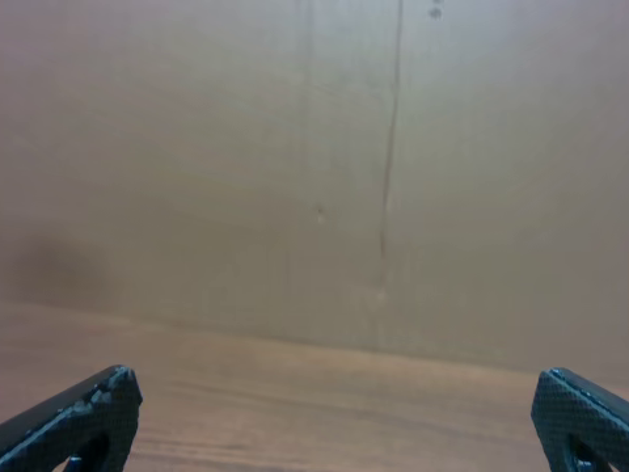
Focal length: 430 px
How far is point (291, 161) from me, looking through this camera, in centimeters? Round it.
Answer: 66 cm
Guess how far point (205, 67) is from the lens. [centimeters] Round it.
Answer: 67 cm
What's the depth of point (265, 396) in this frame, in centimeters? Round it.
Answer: 54 cm
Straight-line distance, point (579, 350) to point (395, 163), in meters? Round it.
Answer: 0.37 m
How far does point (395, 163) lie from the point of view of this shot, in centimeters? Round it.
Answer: 61 cm
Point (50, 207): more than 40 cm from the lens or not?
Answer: yes
